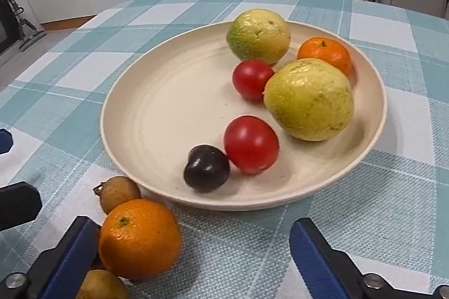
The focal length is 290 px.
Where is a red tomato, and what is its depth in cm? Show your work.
Location: (251, 142)
Edge pixels: (230, 123), (272, 165)
Span in the image = √((272 − 230)² + (165 − 123)²) = 59 px
Real span ≈ 3.1 cm
Depth = focal length × real span / span in the image = 290 × 3.1 / 59 = 15.2 cm
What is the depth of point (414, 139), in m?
0.15
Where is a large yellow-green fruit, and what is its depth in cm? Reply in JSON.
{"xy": [308, 97], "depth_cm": 13.6}
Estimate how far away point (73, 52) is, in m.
0.37
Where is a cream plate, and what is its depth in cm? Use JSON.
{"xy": [175, 100], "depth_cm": 22.6}
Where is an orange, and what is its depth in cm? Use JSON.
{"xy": [141, 235], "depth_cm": 12.0}
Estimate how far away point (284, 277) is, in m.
0.12
